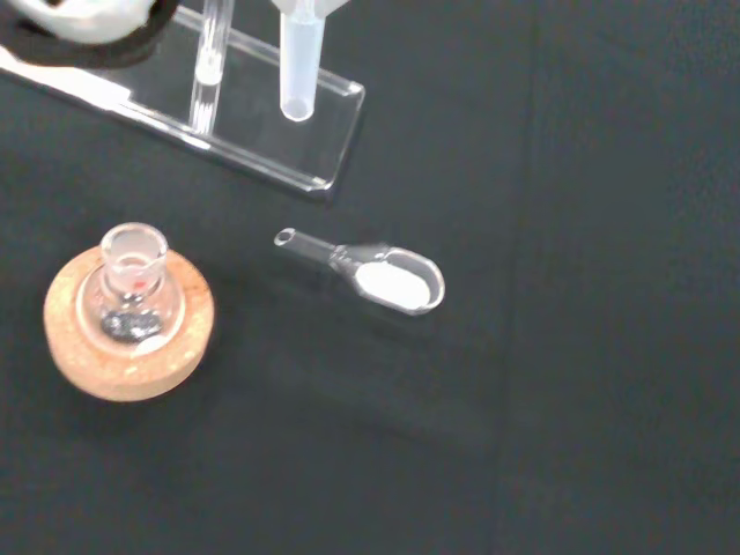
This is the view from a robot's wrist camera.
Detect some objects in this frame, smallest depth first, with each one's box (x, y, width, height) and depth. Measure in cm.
1. round glass flask: [75, 223, 110, 134]; 33.0 cm
2. white powder: [356, 262, 75, 48]; 43.2 cm
3. glass weighing funnel: [274, 228, 171, 88]; 43.5 cm
4. clear acrylic stand: [0, 0, 364, 194]; 46.4 cm

